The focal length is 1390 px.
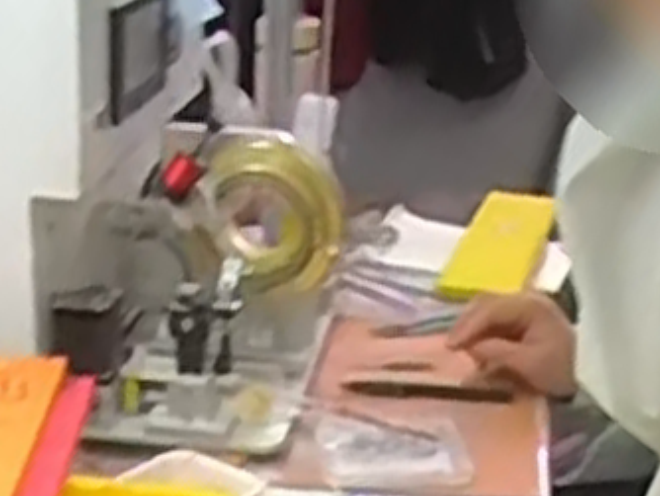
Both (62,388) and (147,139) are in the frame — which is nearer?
(62,388)

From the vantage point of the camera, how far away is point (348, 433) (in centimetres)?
101.3

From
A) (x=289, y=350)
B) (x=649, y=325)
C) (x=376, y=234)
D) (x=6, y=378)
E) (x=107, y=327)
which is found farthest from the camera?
(x=376, y=234)

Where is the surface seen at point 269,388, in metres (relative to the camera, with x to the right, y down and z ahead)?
(-0.044, 0.103, 1.016)

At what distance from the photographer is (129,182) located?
110.8 cm

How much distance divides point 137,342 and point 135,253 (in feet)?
0.23

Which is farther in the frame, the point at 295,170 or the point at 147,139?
the point at 147,139

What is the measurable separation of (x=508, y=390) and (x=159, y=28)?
1.291 ft

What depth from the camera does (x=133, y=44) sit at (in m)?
0.99

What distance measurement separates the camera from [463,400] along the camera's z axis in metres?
1.07

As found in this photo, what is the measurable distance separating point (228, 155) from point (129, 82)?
9.7 centimetres

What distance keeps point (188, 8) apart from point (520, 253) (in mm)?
427

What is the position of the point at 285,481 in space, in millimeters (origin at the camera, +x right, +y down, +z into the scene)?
(-31, 161, 954)

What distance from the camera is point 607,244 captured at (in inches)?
25.44

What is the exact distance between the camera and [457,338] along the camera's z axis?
3.673 ft

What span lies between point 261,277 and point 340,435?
0.13m

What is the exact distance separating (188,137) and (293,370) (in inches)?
7.60

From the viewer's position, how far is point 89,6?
2.946ft

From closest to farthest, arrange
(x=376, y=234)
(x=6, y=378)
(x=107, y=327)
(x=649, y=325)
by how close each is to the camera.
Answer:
1. (x=649, y=325)
2. (x=6, y=378)
3. (x=107, y=327)
4. (x=376, y=234)

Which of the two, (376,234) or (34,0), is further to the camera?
(376,234)

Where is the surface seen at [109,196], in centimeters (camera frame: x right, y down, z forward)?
(-17.5, -4.1, 110.4)

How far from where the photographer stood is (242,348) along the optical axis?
3.471 ft

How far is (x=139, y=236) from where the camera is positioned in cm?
106.6
